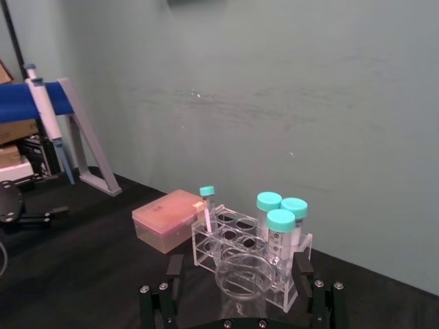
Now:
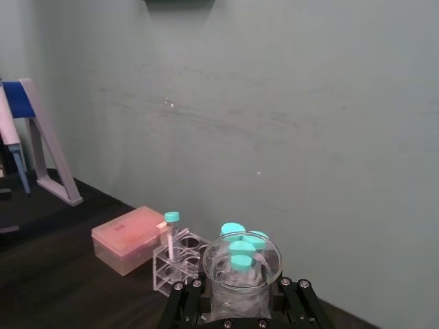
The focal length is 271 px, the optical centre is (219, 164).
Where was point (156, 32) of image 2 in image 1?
[176, 26]
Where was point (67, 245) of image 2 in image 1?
[111, 229]
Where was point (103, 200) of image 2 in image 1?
[140, 189]
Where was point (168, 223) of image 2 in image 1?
[204, 197]
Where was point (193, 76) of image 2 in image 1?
[217, 63]
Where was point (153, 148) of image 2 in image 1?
[183, 140]
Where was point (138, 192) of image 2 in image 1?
[173, 186]
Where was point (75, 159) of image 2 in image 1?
[112, 160]
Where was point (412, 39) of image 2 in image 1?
out of view
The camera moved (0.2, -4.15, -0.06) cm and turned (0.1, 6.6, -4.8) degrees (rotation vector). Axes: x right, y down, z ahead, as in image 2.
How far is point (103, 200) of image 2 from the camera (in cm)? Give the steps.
In image 1: (140, 189)
Lens distortion: small
With the camera's turn undone = (140, 189) rotated by (-0.1, -6.6, 4.8) degrees = (103, 182)
Shift in y = 182 − 200 = -18 px
Pixels from centre = 182 − 164 = 18 px
Depth = (focal length × move down − pixels from centre × move ahead) ÷ shift = (271 × (-4.15) − 18 × (-0.06)) ÷ (-18) = (-1124.65 − (-1.08)) ÷ (-18) = -1123.57 ÷ (-18) = 62.4 cm
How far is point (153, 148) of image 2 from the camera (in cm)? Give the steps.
In image 1: (183, 140)
Lens distortion: small
With the camera's turn undone = (183, 140) rotated by (-0.1, -6.6, 4.8) degrees = (153, 136)
Shift in y = 136 − 148 = -12 px
Pixels from centre = 136 − 164 = -28 px
Depth = (focal length × move down − pixels from centre × move ahead) ÷ shift = (271 × (-4.15) − (-28) × (-0.06)) ÷ (-12) = (-1124.65 − 1.68) ÷ (-12) = -1126.33 ÷ (-12) = 93.9 cm
